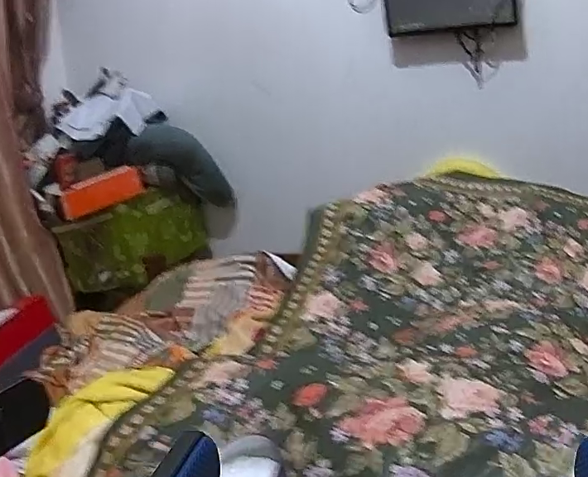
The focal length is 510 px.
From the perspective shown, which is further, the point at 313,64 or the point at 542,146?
the point at 313,64

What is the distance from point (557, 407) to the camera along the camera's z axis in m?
0.337

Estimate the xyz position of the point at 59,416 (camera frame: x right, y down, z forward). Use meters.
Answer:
(-0.315, 0.215, 0.589)

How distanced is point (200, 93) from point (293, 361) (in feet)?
5.131

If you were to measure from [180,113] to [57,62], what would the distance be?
0.768 meters

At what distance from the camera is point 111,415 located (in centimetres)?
58.5

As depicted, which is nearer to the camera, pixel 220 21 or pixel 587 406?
pixel 587 406

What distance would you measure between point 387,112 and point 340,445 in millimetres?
1379

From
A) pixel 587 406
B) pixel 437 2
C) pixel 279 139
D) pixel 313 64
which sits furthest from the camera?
pixel 279 139

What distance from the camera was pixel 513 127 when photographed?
142.7 cm

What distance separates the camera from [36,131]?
201.3 cm

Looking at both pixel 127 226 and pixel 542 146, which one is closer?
pixel 542 146

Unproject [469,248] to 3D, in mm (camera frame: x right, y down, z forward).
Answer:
(281, 13, 790)

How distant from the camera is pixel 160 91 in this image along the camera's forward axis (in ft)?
6.340

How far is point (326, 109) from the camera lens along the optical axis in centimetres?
167.5

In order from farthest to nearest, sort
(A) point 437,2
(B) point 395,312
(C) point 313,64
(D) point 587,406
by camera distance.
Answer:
(C) point 313,64 > (A) point 437,2 > (B) point 395,312 > (D) point 587,406

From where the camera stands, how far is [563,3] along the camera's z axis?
1226 mm

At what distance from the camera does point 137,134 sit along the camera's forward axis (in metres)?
1.690

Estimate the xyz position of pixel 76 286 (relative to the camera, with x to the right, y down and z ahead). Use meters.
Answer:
(-0.843, 0.158, 1.845)

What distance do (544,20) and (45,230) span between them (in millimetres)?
1827

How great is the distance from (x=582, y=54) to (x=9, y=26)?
215.1 centimetres

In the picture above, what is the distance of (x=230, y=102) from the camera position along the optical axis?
1.817 m

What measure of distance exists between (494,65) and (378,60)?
14.32 inches
